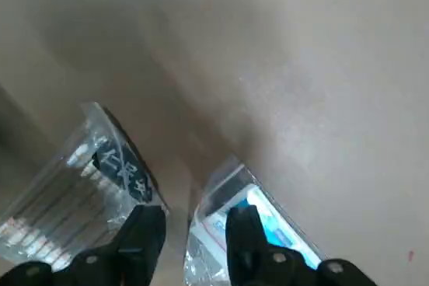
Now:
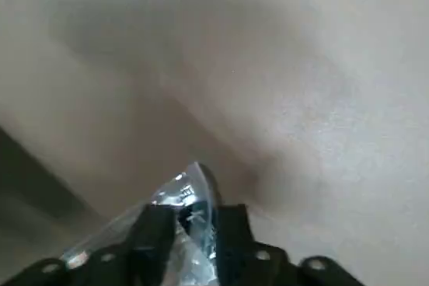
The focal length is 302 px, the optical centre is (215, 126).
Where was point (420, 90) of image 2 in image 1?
[364, 64]
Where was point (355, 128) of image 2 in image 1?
[305, 89]
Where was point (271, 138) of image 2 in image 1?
[229, 85]
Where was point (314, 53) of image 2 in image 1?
[280, 11]
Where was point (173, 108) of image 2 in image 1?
[141, 39]
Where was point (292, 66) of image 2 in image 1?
[259, 20]
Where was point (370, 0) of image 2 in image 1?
out of view
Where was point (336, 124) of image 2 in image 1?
[289, 82]
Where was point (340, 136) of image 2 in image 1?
[290, 94]
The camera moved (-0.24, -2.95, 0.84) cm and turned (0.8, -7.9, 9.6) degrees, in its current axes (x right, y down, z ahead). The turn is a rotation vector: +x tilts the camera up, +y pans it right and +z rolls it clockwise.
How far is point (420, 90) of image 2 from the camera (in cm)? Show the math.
Match in image 1: (364, 64)
Lens distortion: small
Corrected for the turn = (364, 64) rotated by (-0.8, 7.9, -9.6) degrees = (406, 34)
Parallax in y = 34 − 90 = -56 px
Pixels from centre = 34 − 126 = -92 px
Depth = (focal length × move down − pixels from centre × move ahead) / parallax = (302 × (-2.95) − (-92) × 0.84) / (-56) = (-890.9 − (-77.28)) / (-56) = -813.62 / (-56) = 14.5 cm
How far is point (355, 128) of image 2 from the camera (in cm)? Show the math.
Match in image 1: (305, 89)
Lens distortion: small
Corrected for the turn = (305, 89) rotated by (-0.8, 7.9, -9.6) degrees = (345, 73)
Parallax in y = 73 − 128 = -55 px
Pixels from centre = 73 − 126 = -53 px
Depth = (focal length × move down − pixels from centre × move ahead) / parallax = (302 × (-2.95) − (-53) × 0.84) / (-55) = (-890.9 − (-44.52)) / (-55) = -846.38 / (-55) = 15.4 cm
